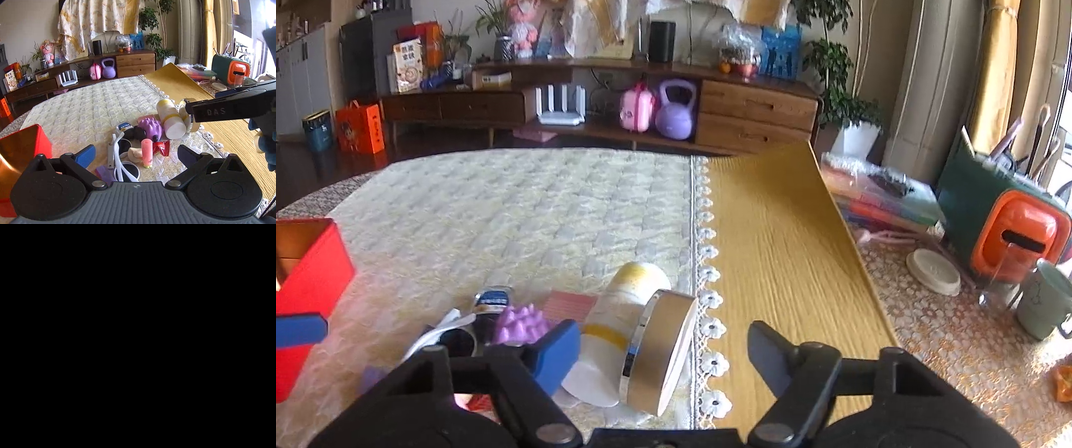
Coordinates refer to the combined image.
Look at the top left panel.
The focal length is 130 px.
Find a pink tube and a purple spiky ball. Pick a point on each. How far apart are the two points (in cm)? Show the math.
Pink tube: at (146, 152), depth ≈ 18.6 cm
Purple spiky ball: at (151, 127), depth ≈ 23.0 cm
Difference in the image plane ≈ 3.5 cm
Depth difference = 23.0 - 18.6 = 4.4 cm
Total distance = √(difference in the image plane² + depth difference²) = √(3.5² + 4.4²) = 5.6 cm
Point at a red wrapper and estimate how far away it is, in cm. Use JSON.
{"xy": [161, 149], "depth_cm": 21.7}
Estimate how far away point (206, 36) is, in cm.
117.6
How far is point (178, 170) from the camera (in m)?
0.197
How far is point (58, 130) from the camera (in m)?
0.300
